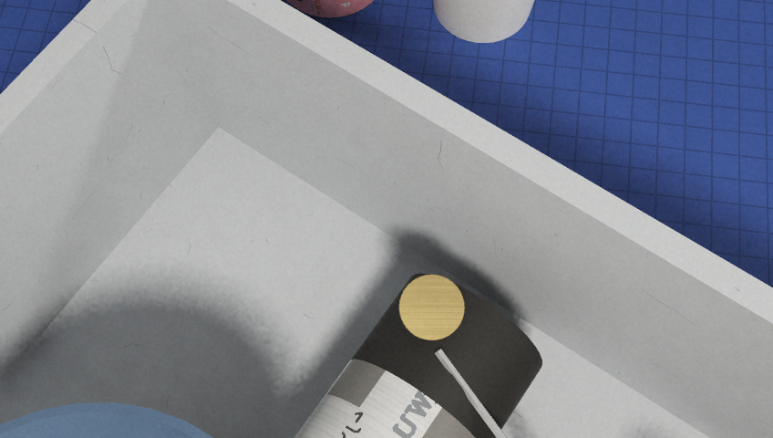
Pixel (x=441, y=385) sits thirty-five centimetres from the camera.
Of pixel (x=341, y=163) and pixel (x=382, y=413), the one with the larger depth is pixel (x=341, y=163).
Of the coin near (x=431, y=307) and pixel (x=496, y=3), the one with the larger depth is pixel (x=496, y=3).
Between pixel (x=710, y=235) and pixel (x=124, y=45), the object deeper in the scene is pixel (x=710, y=235).
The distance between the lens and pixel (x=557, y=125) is forty-six centimetres.
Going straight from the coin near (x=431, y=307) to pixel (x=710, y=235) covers fifteen centimetres.
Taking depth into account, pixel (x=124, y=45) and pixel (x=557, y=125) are twenty centimetres apart.
